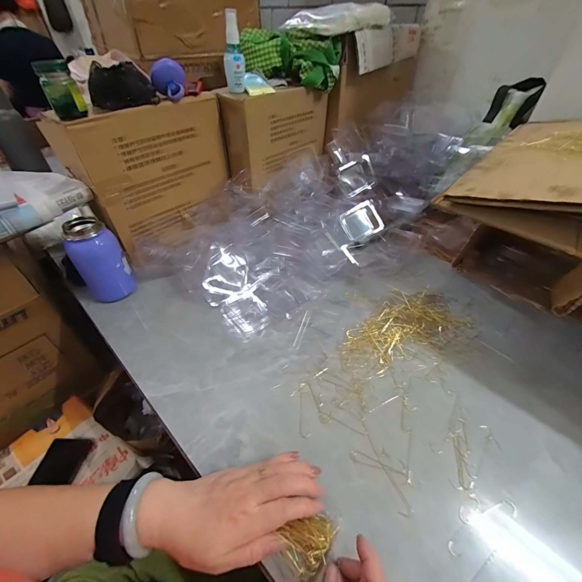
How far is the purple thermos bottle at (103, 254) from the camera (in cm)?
49.5
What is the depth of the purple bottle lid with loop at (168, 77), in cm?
49.9
